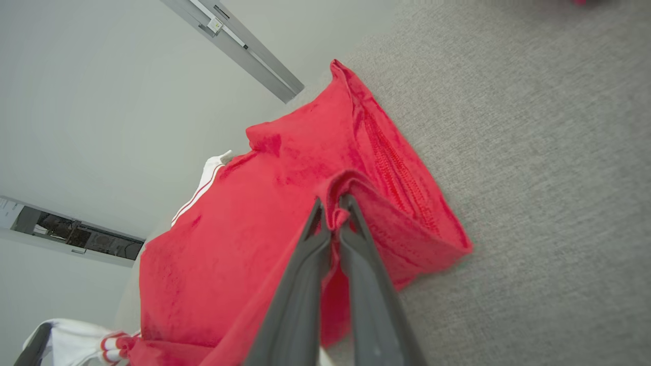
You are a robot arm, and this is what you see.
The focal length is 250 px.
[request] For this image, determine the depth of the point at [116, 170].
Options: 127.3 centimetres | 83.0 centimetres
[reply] 83.0 centimetres
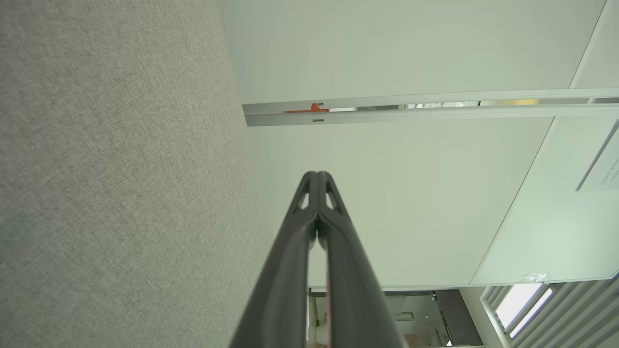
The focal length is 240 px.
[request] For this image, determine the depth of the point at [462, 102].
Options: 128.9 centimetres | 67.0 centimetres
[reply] 67.0 centimetres
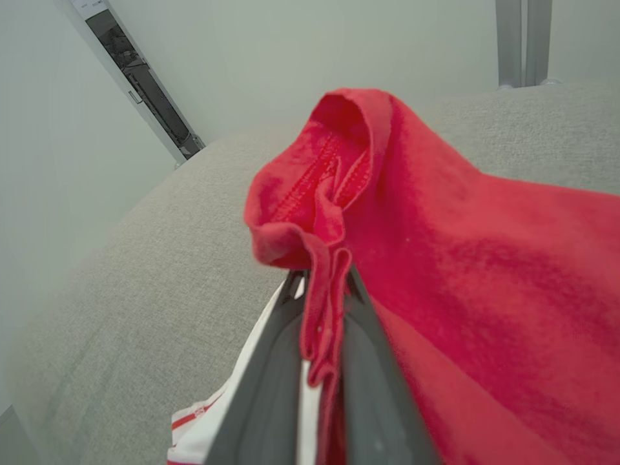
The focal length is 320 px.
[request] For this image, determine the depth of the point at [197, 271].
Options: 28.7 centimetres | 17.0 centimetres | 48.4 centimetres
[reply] 28.7 centimetres
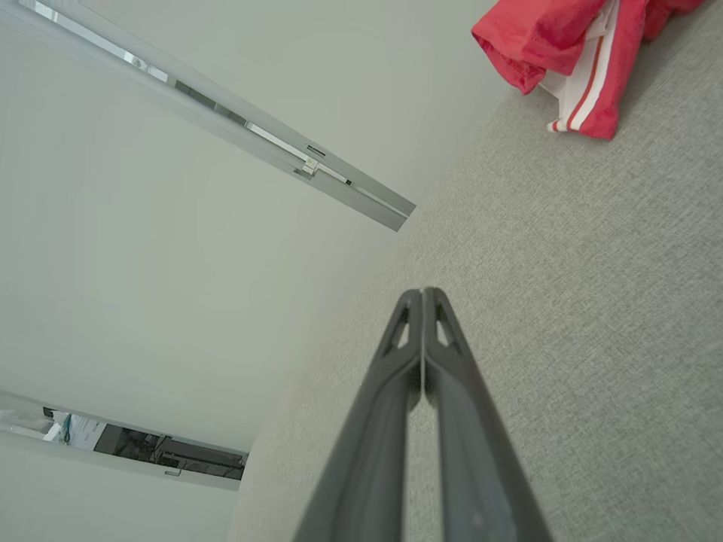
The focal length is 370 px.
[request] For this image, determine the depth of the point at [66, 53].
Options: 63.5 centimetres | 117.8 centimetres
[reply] 63.5 centimetres
